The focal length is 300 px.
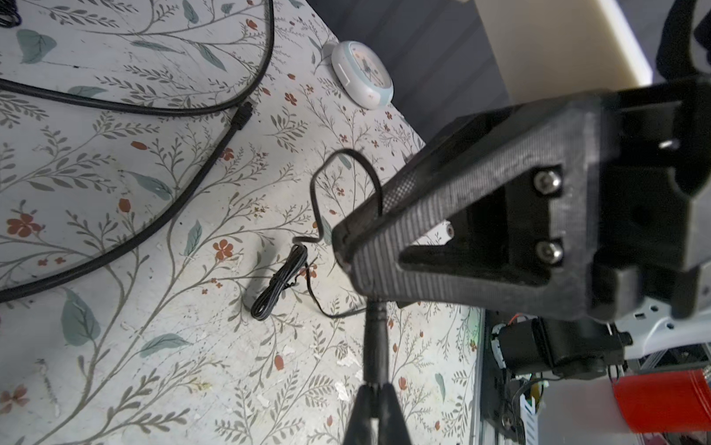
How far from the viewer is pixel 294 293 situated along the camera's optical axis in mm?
265

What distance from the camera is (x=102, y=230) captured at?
0.203m

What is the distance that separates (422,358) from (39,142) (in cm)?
35.5

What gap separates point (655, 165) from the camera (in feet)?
0.262

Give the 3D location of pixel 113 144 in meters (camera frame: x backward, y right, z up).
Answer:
(-0.231, -0.176, 0.053)

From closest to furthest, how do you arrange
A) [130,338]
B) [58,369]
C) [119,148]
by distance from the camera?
1. [58,369]
2. [130,338]
3. [119,148]

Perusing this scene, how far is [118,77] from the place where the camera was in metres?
0.255

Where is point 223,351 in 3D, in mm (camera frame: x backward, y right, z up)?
(-213, -92, -85)

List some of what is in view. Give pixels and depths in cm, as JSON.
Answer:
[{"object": "black barrel plug", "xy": [375, 340], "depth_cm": 9.2}]

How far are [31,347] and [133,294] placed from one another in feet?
0.154

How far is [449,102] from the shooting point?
543 millimetres

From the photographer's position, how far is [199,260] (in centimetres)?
23.1

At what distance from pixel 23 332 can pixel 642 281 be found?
0.277 metres

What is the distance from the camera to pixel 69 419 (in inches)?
6.26

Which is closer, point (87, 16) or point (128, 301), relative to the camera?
point (128, 301)

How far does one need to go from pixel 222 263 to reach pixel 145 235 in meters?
0.052

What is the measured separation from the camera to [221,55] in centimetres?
33.6

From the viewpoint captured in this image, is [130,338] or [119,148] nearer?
[130,338]
